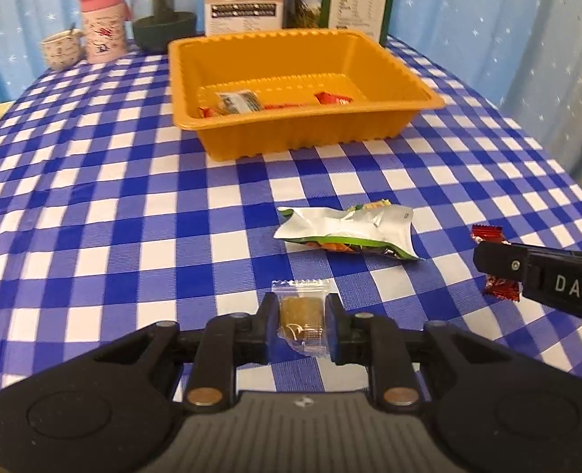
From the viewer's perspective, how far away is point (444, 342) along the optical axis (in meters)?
0.080

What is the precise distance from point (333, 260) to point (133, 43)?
0.625 m

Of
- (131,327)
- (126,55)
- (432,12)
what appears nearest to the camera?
(131,327)

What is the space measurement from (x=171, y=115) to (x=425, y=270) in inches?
12.69

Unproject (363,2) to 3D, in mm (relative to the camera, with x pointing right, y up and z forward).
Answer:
(110, 361, 418)

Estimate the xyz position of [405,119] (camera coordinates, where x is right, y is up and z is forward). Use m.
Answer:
(0.124, 0.126, 0.332)

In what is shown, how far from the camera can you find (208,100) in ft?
1.252

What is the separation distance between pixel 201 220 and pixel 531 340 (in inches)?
11.12

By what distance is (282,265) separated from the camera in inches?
9.55

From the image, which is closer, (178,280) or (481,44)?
(178,280)

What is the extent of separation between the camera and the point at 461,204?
0.977ft

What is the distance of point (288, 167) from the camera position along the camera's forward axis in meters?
0.314

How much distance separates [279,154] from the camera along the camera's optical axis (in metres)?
0.325

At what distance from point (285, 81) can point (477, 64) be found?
71.0 cm

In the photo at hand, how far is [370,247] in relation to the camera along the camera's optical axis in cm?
23.7

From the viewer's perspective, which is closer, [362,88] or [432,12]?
[362,88]

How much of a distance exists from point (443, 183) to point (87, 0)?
0.644 m

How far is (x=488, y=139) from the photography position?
1.271 ft

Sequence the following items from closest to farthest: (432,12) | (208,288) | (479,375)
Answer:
(479,375)
(208,288)
(432,12)

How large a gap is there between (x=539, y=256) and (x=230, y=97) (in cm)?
33.3

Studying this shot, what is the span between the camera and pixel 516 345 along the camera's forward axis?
0.201 m

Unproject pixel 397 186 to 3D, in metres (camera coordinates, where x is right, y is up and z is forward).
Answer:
(0.102, 0.048, 0.308)
